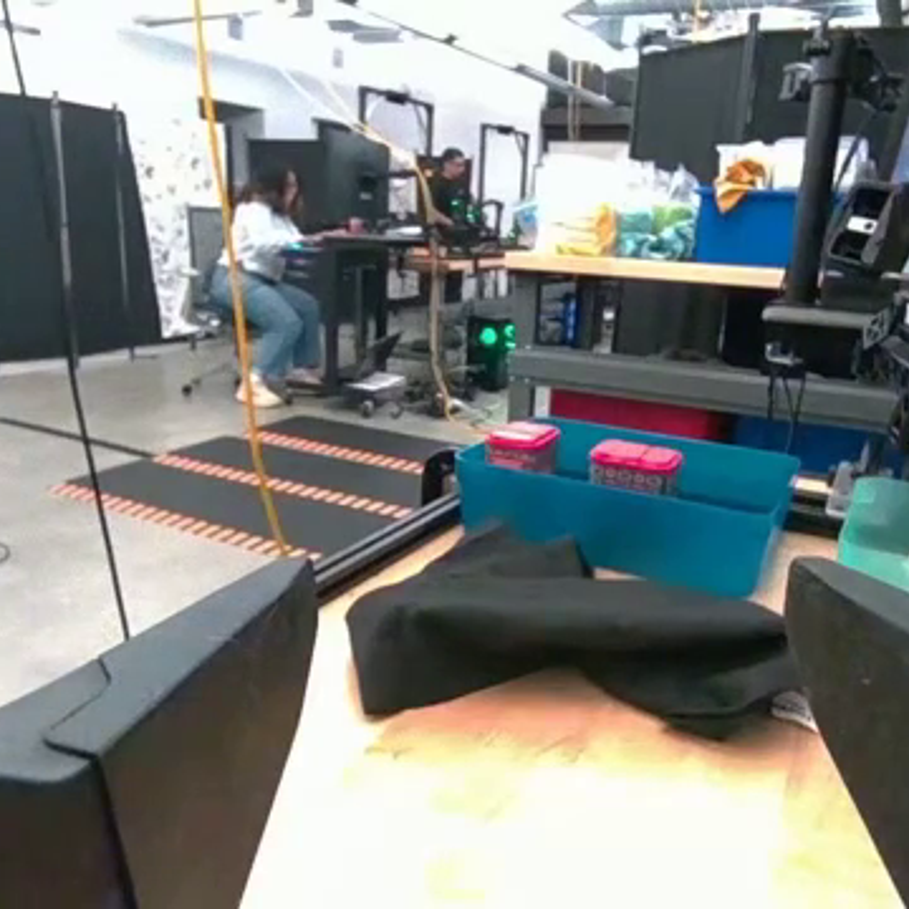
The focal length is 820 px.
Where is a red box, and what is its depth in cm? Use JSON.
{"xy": [523, 443], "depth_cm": 66.7}
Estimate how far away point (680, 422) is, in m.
2.433
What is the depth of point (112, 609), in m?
2.320
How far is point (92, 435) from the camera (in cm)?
398.5
